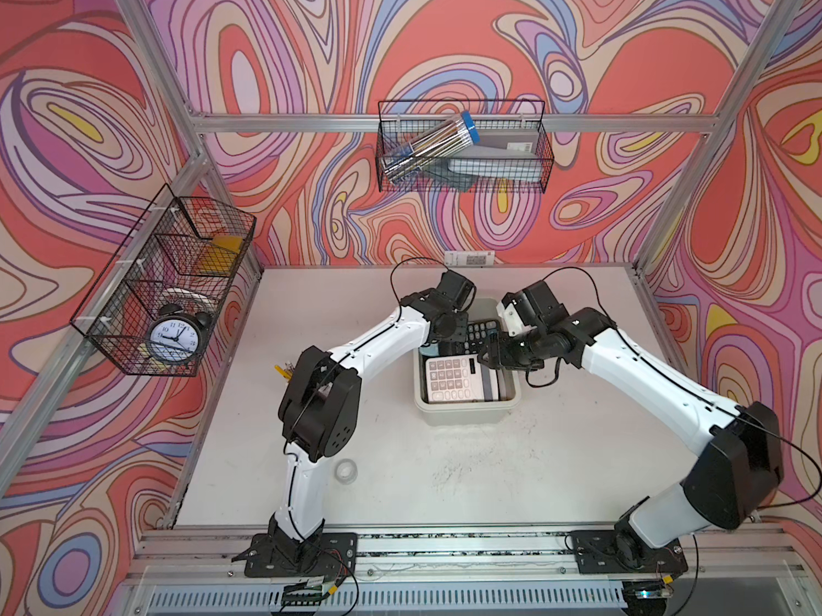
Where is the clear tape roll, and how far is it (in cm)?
(345, 470), 84.9 cm
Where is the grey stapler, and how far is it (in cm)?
(507, 162), 89.8 cm
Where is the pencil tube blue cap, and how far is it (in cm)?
(460, 132), 79.1 cm
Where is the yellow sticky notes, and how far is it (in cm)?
(220, 257), 79.9 cm
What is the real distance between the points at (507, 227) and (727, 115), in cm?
54.8
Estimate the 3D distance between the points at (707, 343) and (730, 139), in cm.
47.4
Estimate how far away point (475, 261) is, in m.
1.232
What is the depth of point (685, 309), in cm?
106.0
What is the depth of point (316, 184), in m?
1.056
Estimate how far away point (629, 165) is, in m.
1.027
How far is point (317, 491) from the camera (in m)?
0.612
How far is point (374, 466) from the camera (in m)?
0.865
